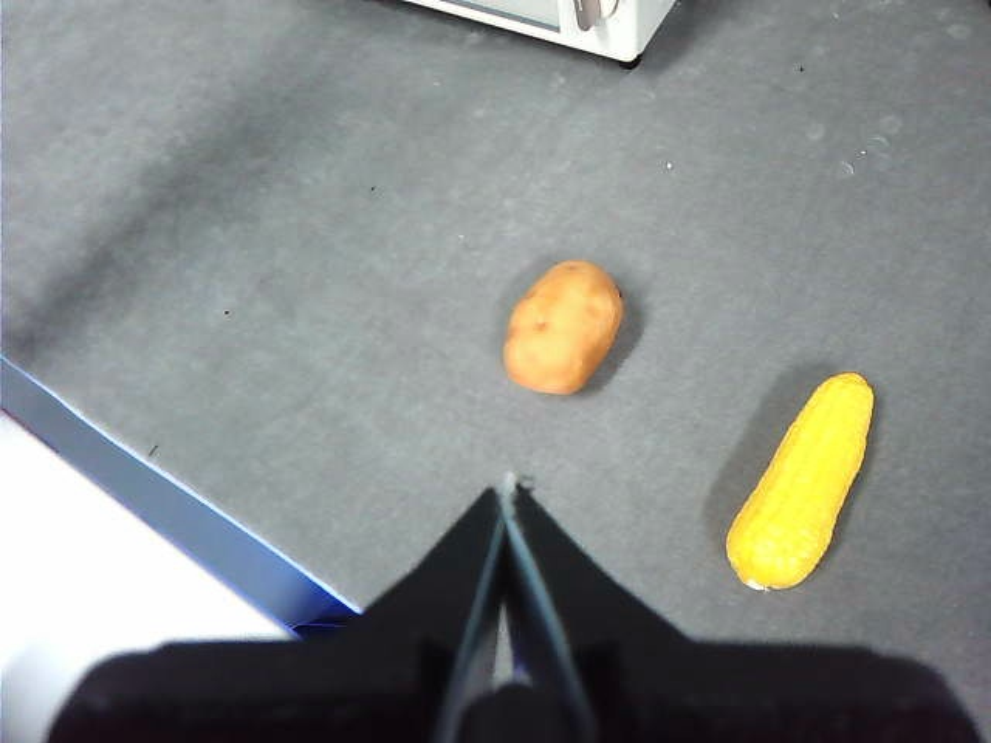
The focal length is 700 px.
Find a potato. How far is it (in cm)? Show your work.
Position in the image: (562, 324)
Endpoints: (528, 388), (597, 267)
Span in the image = sqrt((597 - 528)^2 + (388 - 267)^2) = 139 px
True span: about 8.7 cm
Depth = focal length * true span / span in the image = 700 * 8.7 / 139 = 43.8 cm
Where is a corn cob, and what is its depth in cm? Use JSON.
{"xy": [804, 480], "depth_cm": 36.2}
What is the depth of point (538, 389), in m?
0.422
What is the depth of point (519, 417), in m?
0.446
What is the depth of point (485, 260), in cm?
50.2
